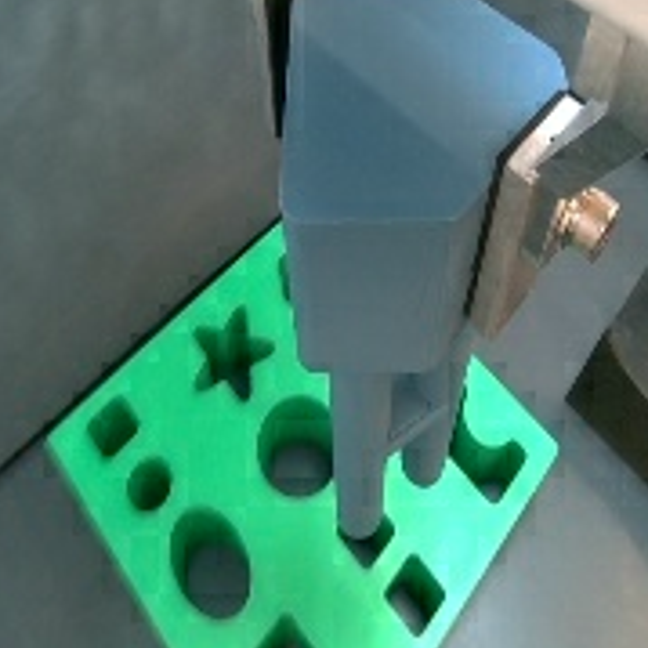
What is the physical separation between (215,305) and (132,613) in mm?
155

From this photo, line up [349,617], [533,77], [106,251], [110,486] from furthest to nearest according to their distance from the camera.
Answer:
[106,251], [110,486], [349,617], [533,77]

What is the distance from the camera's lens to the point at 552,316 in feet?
1.505

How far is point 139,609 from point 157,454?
7.6 cm

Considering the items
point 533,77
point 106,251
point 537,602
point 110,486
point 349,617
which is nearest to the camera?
point 533,77

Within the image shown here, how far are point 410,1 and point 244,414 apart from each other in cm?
25.5

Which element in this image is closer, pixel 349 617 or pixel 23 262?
pixel 349 617

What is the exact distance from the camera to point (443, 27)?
5.32 inches

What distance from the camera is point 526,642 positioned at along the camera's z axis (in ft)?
1.162

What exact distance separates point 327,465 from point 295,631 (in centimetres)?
9.3

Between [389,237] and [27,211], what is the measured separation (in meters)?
0.299

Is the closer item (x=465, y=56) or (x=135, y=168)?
(x=465, y=56)

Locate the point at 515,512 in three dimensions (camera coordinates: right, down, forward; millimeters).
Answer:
(115, 85, 336)

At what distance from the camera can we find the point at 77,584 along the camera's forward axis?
0.366 meters

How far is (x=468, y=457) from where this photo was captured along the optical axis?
14.69 inches

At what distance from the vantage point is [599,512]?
0.390 meters

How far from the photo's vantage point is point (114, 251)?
0.400 m

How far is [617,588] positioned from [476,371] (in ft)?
0.470

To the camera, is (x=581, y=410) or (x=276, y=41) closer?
(x=276, y=41)

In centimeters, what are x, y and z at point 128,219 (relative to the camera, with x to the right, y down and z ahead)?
(-13.5, -5.5, 39.8)

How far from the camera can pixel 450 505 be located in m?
0.339

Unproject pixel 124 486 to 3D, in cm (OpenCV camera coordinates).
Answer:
(-11.7, 7.2, 34.1)

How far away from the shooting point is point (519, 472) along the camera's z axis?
364 mm
